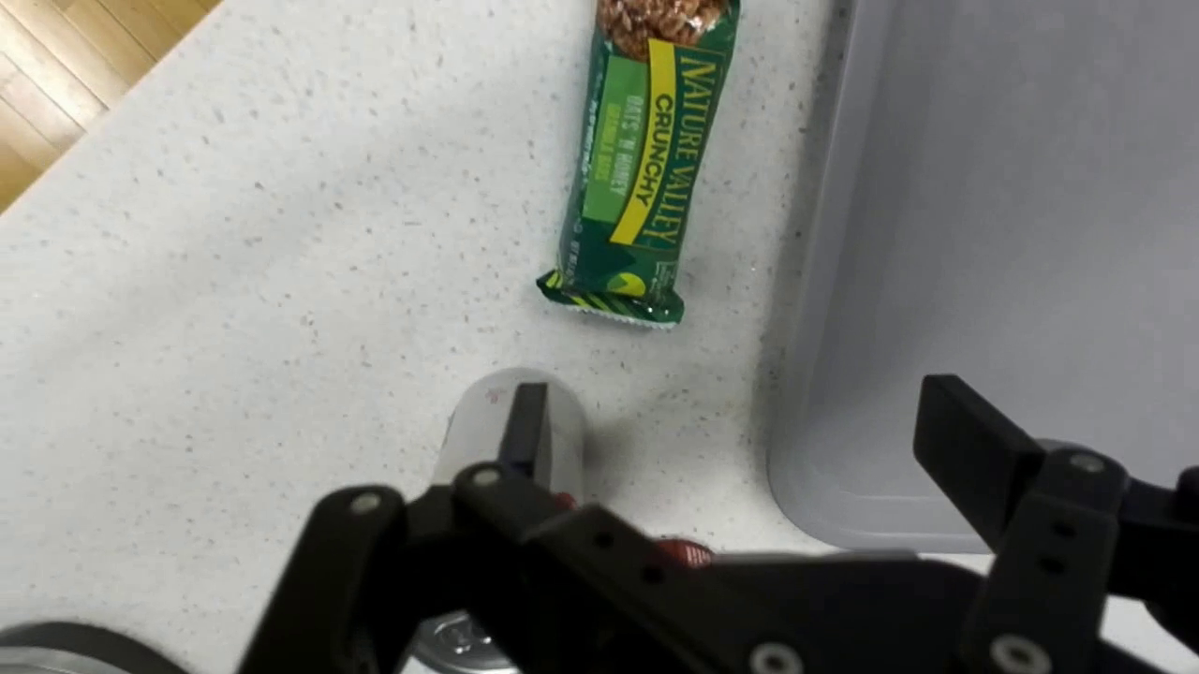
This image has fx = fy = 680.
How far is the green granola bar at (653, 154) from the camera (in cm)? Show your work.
Actual size ≈ 3.8 cm
Endpoints: (583, 141), (699, 163)
Size in the image = √((699 - 583)² + (163 - 141)²) = 118 px
Depth = focal length × actual size / size in the image = 680 × 3.8 / 118 = 21.9 cm
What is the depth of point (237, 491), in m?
0.316
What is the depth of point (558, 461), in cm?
24.5
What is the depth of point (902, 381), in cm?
28.9
